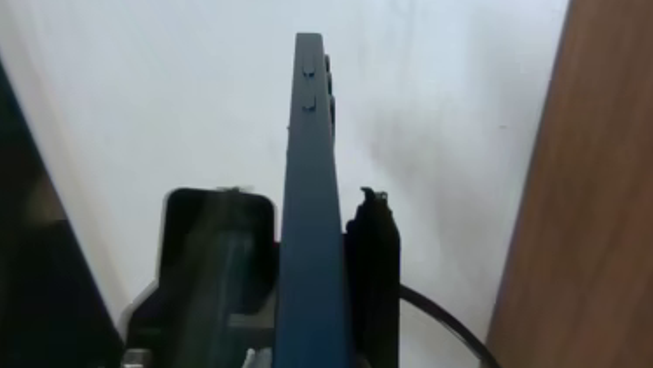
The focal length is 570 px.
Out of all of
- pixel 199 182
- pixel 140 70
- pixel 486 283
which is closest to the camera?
pixel 140 70

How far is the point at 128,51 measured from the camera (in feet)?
1.129

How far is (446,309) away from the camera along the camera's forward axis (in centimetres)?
61.5

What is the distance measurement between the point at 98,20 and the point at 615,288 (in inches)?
16.07

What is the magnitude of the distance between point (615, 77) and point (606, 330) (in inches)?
7.98

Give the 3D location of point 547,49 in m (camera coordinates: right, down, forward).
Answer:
(0.170, -0.104, 0.434)

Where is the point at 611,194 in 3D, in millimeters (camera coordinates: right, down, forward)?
(207, 7, 412)

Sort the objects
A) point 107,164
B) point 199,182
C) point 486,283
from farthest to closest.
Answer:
1. point 486,283
2. point 199,182
3. point 107,164

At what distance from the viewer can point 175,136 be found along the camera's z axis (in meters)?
0.392

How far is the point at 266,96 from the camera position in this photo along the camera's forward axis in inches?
15.44

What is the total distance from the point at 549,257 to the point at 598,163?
0.123m

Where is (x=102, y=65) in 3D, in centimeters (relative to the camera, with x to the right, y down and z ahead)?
(-13.8, -7.3, 34.5)

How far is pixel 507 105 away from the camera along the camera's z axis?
0.458 m

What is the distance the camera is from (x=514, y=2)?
400 mm

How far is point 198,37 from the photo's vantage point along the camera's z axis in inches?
13.86

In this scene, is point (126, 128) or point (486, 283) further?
point (486, 283)

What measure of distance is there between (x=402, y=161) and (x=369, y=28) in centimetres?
12.5

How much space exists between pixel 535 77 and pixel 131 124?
0.308 meters

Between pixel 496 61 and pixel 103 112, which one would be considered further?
pixel 496 61

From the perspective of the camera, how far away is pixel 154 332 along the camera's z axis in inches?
6.29

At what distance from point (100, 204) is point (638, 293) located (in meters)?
0.392

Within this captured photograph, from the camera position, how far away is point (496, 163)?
497 mm

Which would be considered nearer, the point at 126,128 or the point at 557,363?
the point at 126,128
